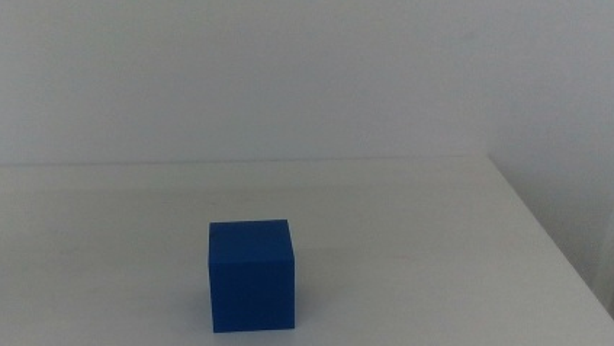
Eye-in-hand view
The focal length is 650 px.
Does the blue cube located at (251, 278) fit in 1.4 inches of space side to side?
no
Distance of the blue cube located at (251, 278) from the lens?
15.1 inches
